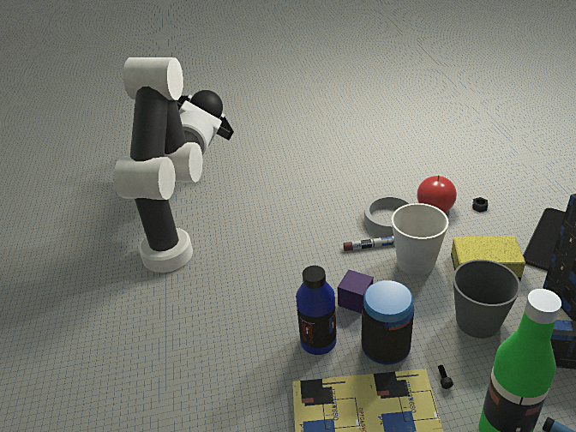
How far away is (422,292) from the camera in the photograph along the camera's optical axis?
0.838 metres

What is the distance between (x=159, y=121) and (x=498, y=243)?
22.23 inches

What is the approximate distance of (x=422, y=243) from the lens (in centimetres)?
80.9

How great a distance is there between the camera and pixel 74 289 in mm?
909

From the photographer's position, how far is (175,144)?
0.882 metres

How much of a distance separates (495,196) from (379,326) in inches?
18.06

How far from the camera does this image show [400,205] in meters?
0.998

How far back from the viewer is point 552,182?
103.3 centimetres

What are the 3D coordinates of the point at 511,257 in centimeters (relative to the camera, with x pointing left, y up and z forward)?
(-34.5, -6.4, 82.7)

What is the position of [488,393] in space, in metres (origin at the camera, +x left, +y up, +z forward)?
(-0.228, -0.202, 0.609)

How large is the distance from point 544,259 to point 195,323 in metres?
0.563

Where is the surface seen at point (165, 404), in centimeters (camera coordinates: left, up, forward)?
(16.0, -24.7, 72.4)

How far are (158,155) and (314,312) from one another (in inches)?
13.51

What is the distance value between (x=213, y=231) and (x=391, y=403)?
1.509 feet

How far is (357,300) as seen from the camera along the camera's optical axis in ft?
2.629

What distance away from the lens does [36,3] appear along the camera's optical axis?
221.6 centimetres

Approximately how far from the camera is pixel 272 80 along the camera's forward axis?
1.491m
